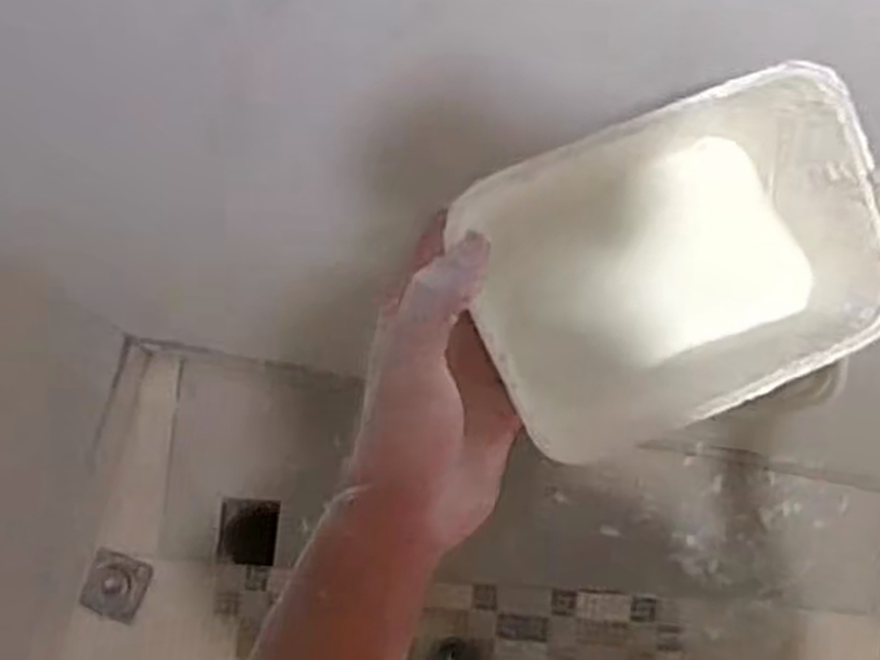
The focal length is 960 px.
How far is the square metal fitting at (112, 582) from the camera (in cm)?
157.9
